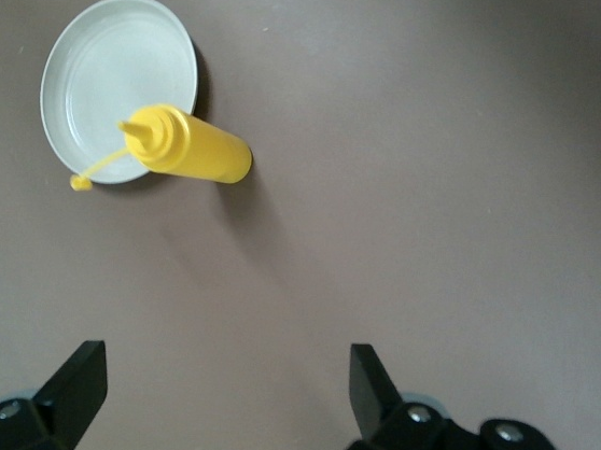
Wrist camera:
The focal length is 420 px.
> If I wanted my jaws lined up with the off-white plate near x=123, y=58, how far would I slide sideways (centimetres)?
13.3 centimetres left
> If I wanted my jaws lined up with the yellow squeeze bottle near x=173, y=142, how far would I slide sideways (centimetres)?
4.4 centimetres left
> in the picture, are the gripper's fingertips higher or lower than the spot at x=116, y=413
Higher
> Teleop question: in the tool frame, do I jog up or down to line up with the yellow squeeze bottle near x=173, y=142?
Up
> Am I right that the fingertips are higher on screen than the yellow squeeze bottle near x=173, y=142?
No
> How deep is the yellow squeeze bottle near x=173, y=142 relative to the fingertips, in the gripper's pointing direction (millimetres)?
About 120 millimetres
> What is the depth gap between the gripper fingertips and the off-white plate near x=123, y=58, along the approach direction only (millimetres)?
About 308 millimetres
